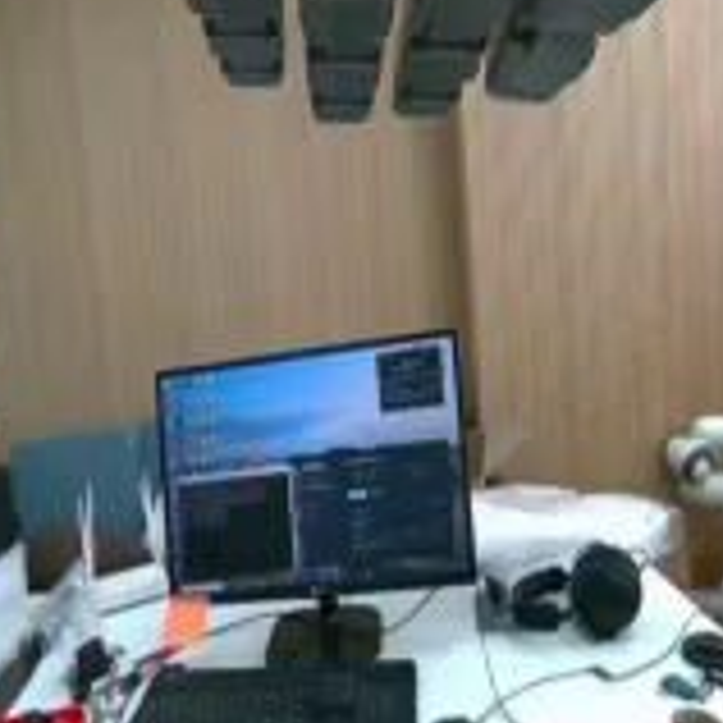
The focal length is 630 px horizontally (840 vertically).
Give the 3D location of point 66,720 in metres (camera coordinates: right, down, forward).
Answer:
(-0.463, 0.426, 0.943)

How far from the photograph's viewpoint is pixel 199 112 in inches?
109.82

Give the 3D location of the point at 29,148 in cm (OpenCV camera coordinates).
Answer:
(-153.0, -74.1, 276.7)

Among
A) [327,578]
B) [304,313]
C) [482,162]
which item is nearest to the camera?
[327,578]

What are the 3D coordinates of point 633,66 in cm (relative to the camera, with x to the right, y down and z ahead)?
(108.3, -88.9, 259.3)

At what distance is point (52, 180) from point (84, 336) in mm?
560

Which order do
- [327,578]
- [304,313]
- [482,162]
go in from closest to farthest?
[327,578] → [482,162] → [304,313]

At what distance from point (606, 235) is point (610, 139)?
28.9cm

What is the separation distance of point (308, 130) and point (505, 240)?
3.089 ft

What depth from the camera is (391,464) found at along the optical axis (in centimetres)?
108.7

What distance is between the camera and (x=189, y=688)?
1.012 meters

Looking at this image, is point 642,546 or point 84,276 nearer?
point 642,546

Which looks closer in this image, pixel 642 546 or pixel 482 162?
pixel 642 546

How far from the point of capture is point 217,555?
110.9cm

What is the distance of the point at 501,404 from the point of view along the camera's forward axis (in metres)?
2.629

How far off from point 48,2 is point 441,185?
1886mm

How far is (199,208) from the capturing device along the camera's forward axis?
9.242 feet

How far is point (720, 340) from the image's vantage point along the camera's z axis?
2729 mm

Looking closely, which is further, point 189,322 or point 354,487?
point 189,322

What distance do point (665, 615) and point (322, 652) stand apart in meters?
0.581

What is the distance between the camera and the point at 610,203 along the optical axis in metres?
2.609

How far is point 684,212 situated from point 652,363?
480 mm

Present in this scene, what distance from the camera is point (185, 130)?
2793mm
